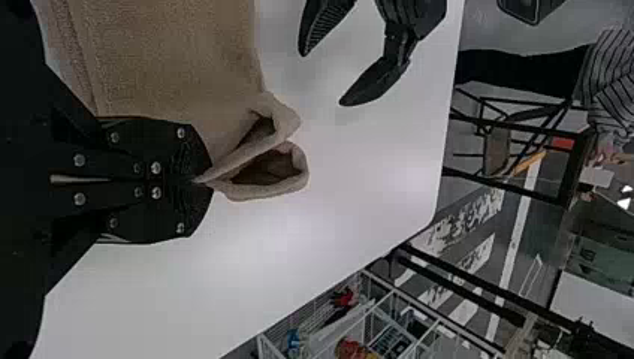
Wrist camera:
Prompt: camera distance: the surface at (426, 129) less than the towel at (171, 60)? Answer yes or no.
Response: No

